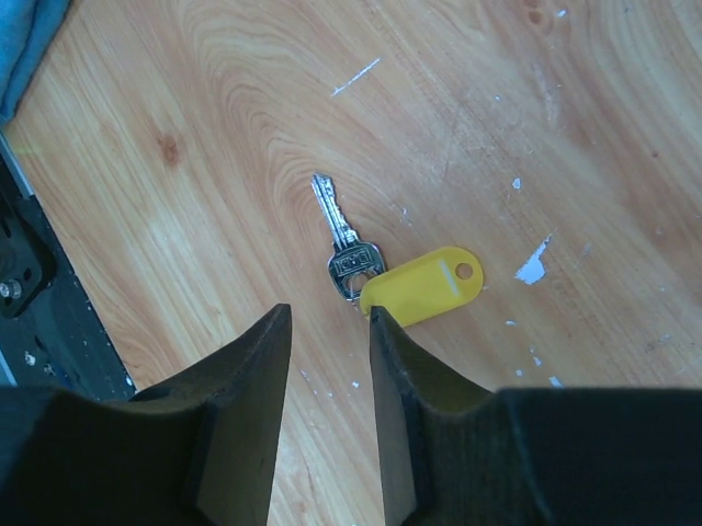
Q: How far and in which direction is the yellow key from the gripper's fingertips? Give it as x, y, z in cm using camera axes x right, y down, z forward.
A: 3.8, -1.1, 0.6
